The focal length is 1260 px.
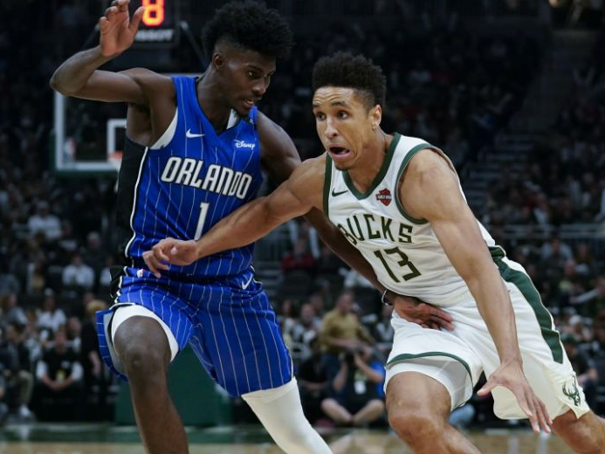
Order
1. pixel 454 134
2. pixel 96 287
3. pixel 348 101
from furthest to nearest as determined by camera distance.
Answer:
pixel 454 134, pixel 96 287, pixel 348 101

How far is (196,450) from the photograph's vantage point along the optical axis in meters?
10.7

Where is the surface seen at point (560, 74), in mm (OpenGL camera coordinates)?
(4994, 2945, -24270)

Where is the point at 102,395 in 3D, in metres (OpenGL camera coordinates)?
(-2.19, -1.86, -13.96)

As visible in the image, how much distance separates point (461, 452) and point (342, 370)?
7.90m

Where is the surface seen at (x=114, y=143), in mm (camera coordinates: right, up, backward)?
(-1776, 789, -12023)

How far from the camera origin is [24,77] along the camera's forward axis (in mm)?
24116

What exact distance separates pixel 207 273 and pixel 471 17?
20.0 meters

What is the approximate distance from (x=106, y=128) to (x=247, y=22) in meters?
6.78

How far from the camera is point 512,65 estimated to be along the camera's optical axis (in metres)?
23.5

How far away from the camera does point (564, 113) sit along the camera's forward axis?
22.3 m

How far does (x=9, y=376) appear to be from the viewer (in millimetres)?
13799

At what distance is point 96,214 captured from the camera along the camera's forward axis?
19062mm

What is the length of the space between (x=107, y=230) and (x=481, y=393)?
1372 cm

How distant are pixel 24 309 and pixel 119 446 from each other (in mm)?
5577

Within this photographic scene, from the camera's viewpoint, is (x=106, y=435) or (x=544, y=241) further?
(x=544, y=241)

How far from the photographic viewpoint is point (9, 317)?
49.4 ft

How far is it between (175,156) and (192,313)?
0.71m

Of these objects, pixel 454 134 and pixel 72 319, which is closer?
pixel 72 319

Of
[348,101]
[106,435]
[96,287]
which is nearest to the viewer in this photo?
[348,101]

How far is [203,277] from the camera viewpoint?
572 centimetres

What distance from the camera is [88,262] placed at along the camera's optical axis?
56.7ft

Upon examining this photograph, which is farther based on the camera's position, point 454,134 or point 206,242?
point 454,134
